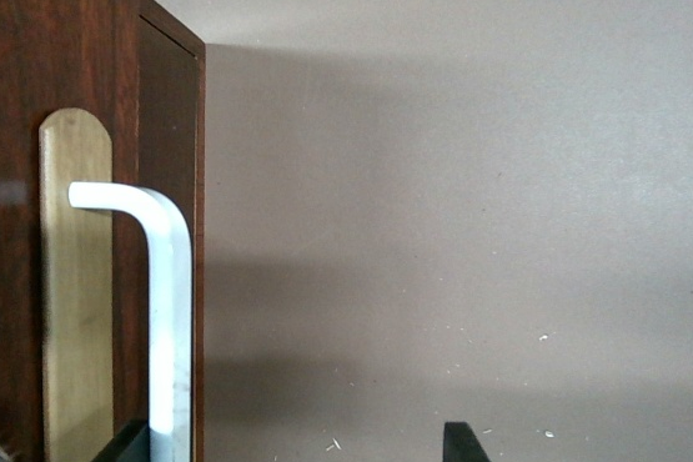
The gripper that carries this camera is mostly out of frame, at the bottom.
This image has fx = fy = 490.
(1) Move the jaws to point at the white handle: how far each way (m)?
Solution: Left by 0.037 m and up by 0.076 m
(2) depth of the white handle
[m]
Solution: ~0.136 m
